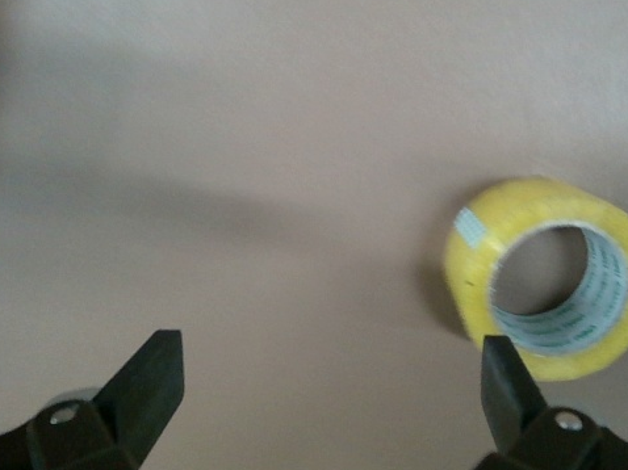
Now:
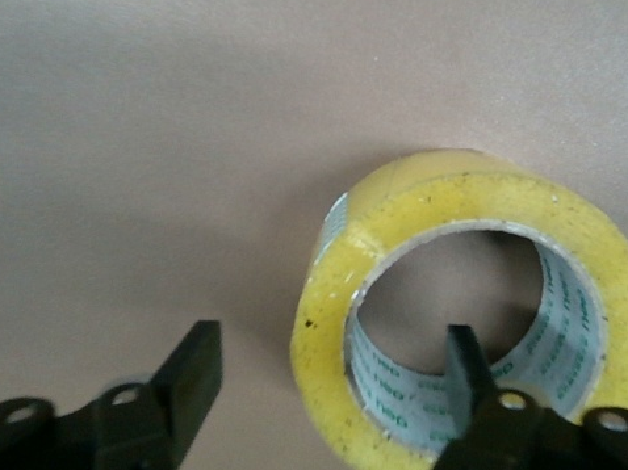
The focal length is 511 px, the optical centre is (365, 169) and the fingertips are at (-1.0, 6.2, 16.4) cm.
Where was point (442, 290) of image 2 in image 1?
[531, 261]
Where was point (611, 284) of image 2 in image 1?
out of view
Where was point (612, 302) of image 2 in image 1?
out of view
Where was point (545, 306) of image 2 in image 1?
[591, 266]
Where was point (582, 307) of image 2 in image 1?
[615, 264]
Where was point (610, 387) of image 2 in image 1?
out of view
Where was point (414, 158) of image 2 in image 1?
[509, 185]
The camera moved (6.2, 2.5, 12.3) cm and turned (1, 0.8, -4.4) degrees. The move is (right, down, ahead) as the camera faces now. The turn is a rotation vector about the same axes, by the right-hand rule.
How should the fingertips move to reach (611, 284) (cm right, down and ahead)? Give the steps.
Match in image 1: out of view, so can't triangulate
Depth by eye ≈ 14.4 cm
Right of the camera = (x - centre x) · depth / focal length = (611 - 365) · 14.4 / 511 = 6.9 cm
Down from the camera = (y - centre y) · depth / focal length = (284 - 169) · 14.4 / 511 = 3.2 cm
Offset = (right, down, depth) - fingertips = (6.9, 3.2, 14.4) - (-1.0, 6.2, 16.4) = (7.9, -3.0, -2.0) cm
Would closing now pinch that exact spot? no
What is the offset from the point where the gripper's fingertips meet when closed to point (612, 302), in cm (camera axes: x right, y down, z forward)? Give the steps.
Match in image 1: out of view, so can't triangulate
Depth by eye ≈ 14.6 cm
Right of the camera = (x - centre x) · depth / focal length = (612 - 365) · 14.6 / 511 = 7.1 cm
Down from the camera = (y - centre y) · depth / focal length = (302 - 169) · 14.6 / 511 = 3.8 cm
Offset = (right, down, depth) - fingertips = (7.1, 3.8, 14.6) - (-1.0, 6.2, 16.4) = (8.1, -2.4, -1.8) cm
Would closing now pinch that exact spot? no
